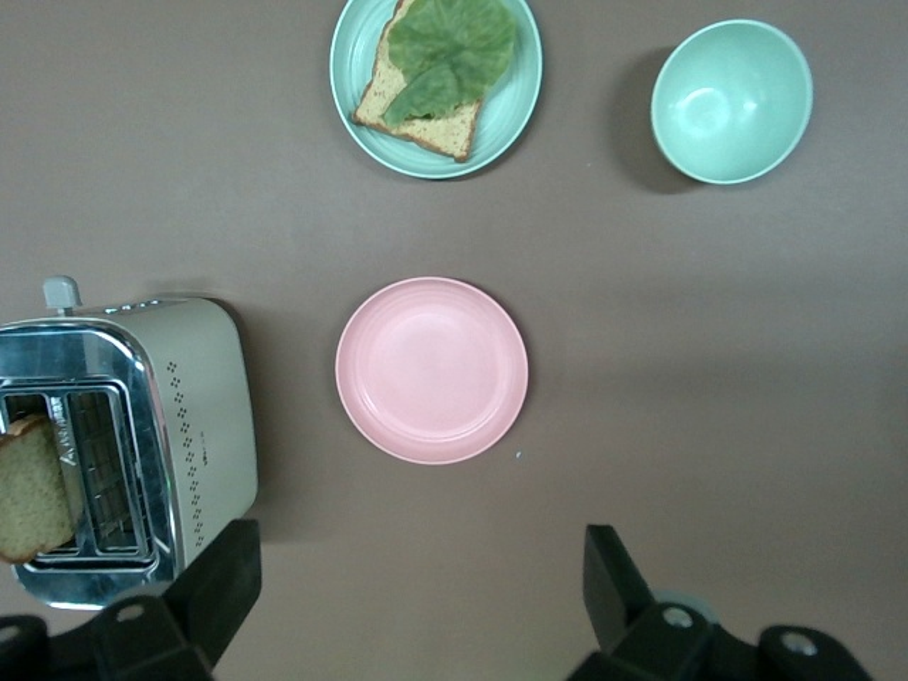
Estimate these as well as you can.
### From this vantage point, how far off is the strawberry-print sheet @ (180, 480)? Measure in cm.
Not visible

